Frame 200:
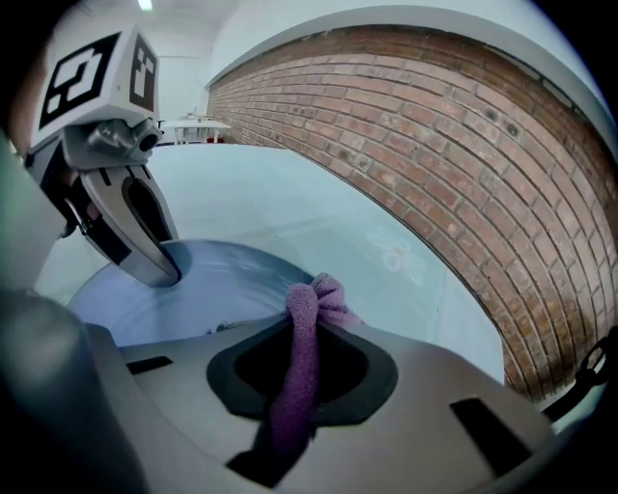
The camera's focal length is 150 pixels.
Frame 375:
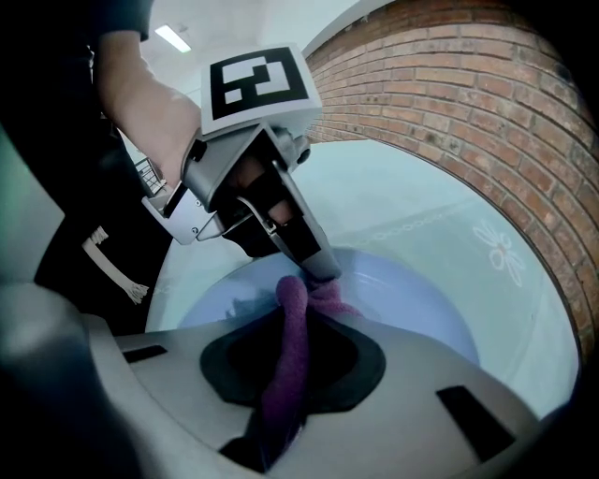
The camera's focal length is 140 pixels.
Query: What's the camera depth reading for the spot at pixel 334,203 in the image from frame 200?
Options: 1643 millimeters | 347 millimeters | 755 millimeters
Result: 347 millimeters
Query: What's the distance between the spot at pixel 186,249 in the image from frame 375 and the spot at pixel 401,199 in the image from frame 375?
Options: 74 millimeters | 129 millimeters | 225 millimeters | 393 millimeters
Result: 393 millimeters
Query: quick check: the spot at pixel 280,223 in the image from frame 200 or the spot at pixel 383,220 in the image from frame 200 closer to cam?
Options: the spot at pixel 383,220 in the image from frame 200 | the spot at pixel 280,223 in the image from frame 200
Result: the spot at pixel 280,223 in the image from frame 200
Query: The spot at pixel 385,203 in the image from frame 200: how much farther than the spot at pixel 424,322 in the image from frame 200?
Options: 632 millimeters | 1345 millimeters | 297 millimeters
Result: 297 millimeters
